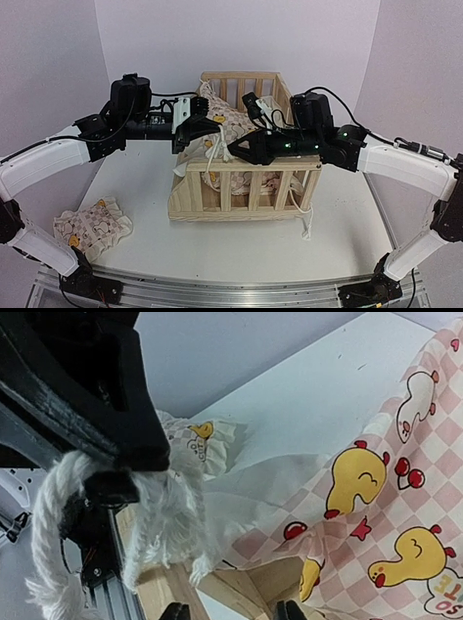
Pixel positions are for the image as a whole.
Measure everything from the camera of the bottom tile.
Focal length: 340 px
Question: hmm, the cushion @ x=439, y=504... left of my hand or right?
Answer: Right

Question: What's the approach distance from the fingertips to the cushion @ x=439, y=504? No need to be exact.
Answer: Roughly 95 mm

